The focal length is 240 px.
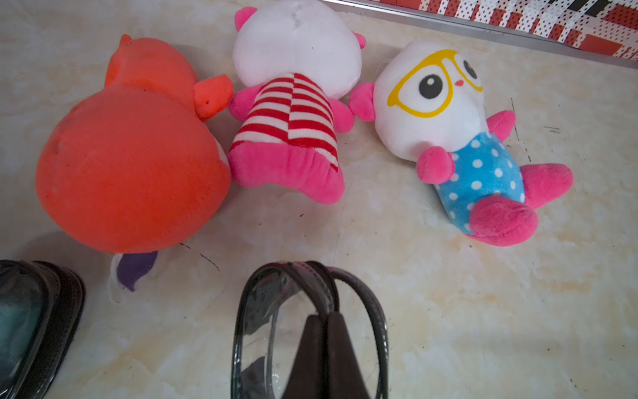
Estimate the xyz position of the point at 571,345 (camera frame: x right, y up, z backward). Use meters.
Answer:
(0.254, -0.137, -0.239)

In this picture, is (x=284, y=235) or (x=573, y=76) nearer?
(x=284, y=235)

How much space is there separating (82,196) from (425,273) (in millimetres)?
274

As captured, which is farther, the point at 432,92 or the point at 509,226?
the point at 432,92

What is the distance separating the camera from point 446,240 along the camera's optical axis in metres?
0.255

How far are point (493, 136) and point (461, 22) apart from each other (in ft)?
0.910

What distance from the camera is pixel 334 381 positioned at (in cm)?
6.2

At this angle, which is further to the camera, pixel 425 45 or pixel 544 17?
pixel 544 17

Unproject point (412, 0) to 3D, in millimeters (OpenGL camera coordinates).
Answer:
(153, 305, -380)

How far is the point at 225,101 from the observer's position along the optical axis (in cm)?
20.8

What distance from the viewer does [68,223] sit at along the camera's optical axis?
145 millimetres

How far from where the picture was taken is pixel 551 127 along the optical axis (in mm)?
320

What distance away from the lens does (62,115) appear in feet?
0.800

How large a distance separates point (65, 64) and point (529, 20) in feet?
2.173

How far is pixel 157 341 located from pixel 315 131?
0.205m

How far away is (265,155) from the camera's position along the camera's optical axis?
18.1cm

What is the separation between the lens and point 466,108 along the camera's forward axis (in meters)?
0.208

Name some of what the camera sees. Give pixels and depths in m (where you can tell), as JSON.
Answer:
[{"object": "plush toys", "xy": [288, 129], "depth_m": 0.180}, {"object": "clear black-rimmed zip case", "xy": [292, 267]}]
